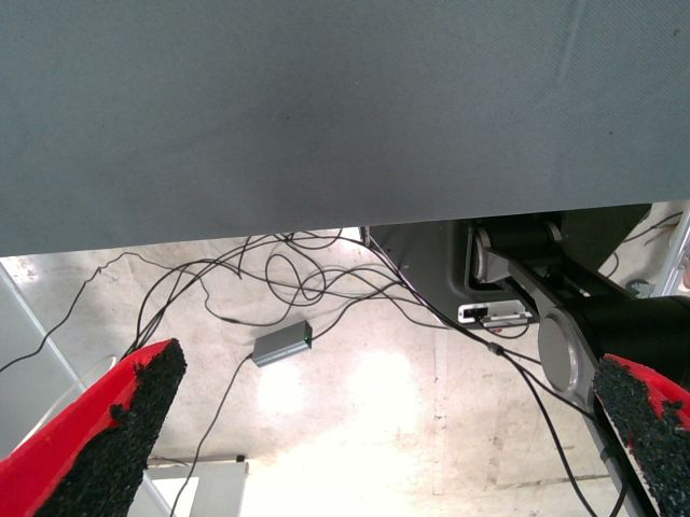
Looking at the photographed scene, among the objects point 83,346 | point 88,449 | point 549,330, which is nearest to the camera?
point 88,449

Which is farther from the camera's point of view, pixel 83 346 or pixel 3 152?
pixel 83 346

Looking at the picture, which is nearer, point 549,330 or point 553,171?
point 553,171

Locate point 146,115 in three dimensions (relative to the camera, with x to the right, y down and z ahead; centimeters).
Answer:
(-9.7, -6.9, 19.5)

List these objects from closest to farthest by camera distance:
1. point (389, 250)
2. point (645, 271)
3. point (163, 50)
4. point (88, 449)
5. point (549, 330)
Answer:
point (88, 449) → point (163, 50) → point (549, 330) → point (389, 250) → point (645, 271)

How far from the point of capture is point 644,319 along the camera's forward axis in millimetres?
510

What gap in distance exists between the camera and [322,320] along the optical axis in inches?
59.87

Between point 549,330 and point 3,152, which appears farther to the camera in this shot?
point 549,330

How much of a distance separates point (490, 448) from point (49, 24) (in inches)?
88.56

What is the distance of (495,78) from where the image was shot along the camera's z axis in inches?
7.50

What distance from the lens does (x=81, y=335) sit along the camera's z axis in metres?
1.581

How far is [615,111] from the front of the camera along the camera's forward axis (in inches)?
7.90

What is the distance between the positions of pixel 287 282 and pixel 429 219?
1.227 metres

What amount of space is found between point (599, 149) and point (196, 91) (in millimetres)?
199

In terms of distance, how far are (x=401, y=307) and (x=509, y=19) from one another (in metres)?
1.342

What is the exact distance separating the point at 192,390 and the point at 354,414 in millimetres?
698

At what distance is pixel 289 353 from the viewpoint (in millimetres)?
1484

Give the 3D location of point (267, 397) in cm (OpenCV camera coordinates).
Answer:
(-35.7, 57.4, 177.3)

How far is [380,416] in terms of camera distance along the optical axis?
1.856m

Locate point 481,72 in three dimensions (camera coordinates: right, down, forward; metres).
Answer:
(0.059, -0.086, 0.189)

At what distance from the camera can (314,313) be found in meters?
1.502

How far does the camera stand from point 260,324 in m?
1.528

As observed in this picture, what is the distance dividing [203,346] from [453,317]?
3.284 ft
